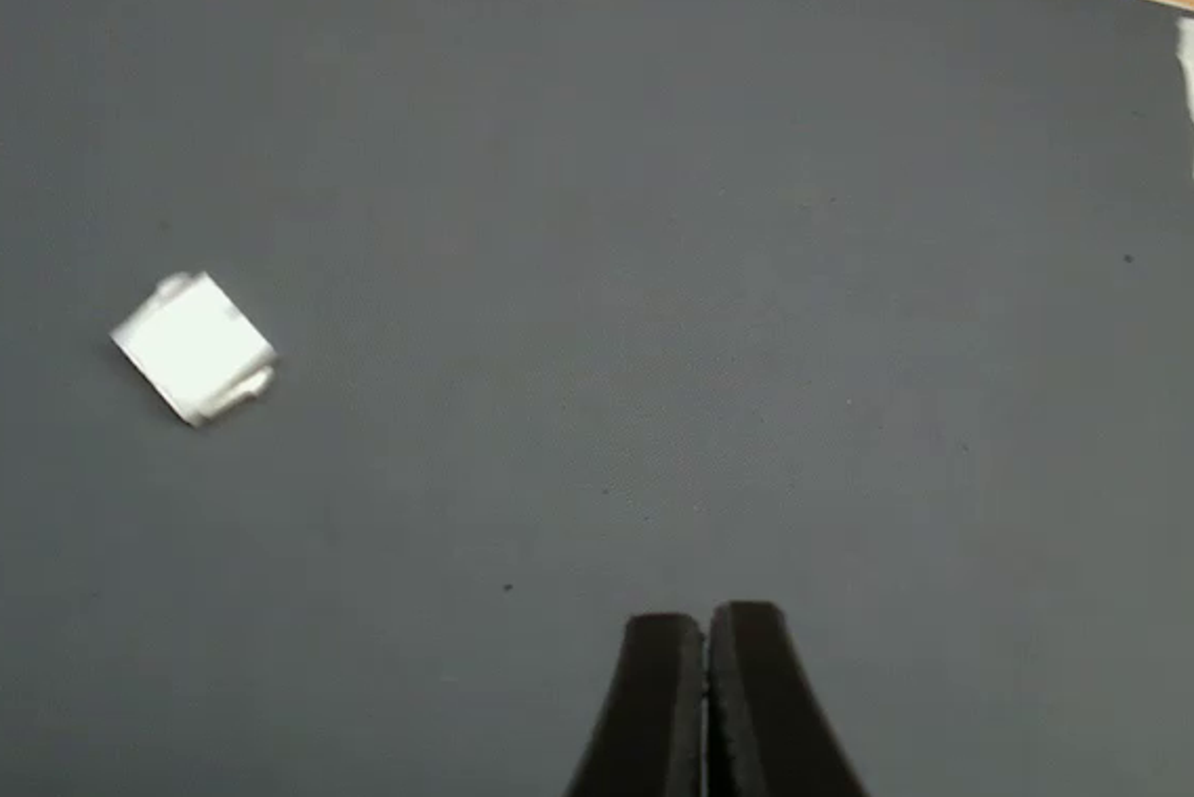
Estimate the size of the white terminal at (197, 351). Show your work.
True size ≈ 3.1 cm
Edge pixels: (150, 297), (242, 401)
Size in the image = sqrt((242 - 150)^2 + (401 - 297)^2) = 139 px
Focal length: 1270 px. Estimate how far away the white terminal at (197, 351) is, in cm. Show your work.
Distance from the camera = focal length * true size / size in the image = 1270 * 3.1 / 139 = 28.3 cm
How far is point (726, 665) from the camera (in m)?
0.156
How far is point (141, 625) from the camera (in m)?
0.278
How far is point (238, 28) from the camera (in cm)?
30.9
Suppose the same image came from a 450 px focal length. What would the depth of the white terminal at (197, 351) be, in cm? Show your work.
Distance from the camera = focal length * true size / size in the image = 450 * 3.1 / 139 = 10.0 cm
